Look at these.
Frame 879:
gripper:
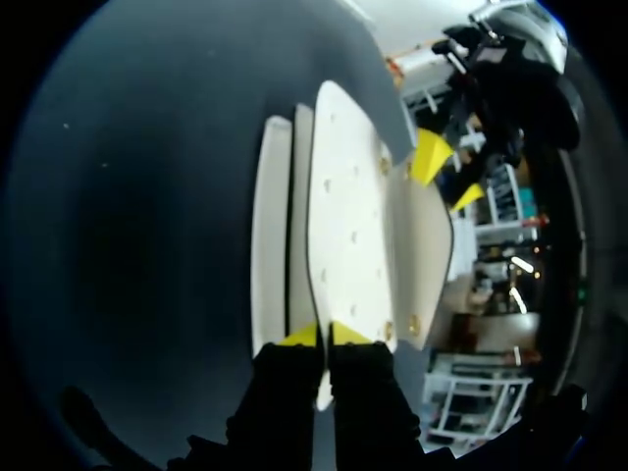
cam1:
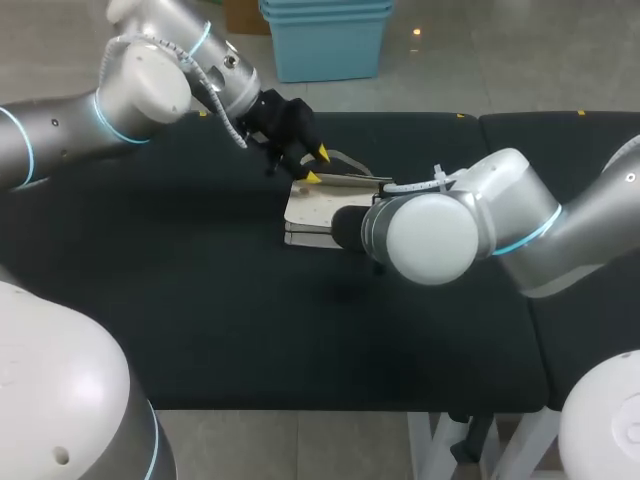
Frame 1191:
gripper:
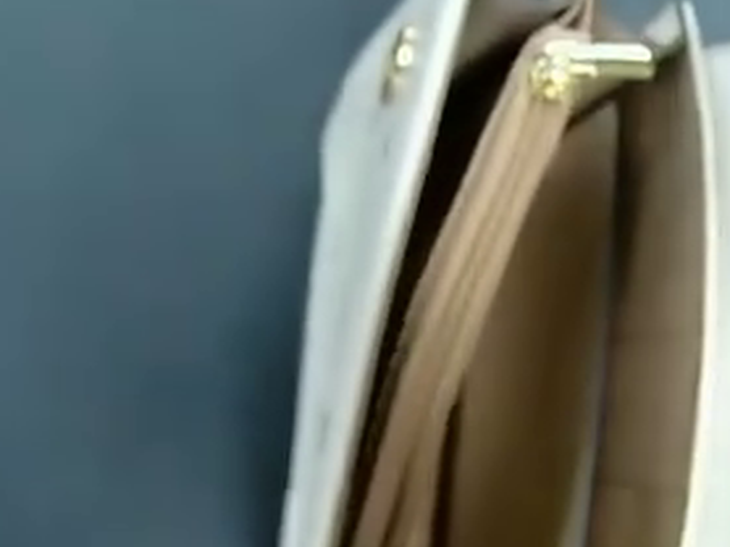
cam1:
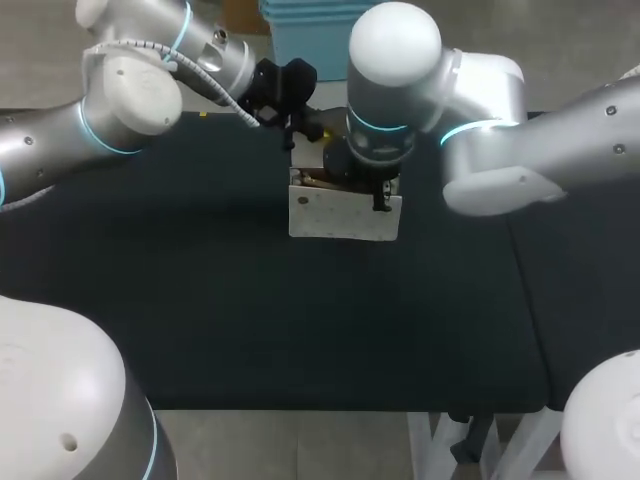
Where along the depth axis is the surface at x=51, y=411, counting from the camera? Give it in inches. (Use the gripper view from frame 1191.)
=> Approximately 6.6 inches
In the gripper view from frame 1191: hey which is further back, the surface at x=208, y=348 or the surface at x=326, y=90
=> The surface at x=326, y=90
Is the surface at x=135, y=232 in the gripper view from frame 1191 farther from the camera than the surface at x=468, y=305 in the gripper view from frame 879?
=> No
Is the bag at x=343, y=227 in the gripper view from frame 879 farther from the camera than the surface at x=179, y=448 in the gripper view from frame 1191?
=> No
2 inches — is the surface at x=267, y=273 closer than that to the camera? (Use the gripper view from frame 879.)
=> No
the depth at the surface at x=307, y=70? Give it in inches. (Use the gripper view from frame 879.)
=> Approximately 7.6 inches
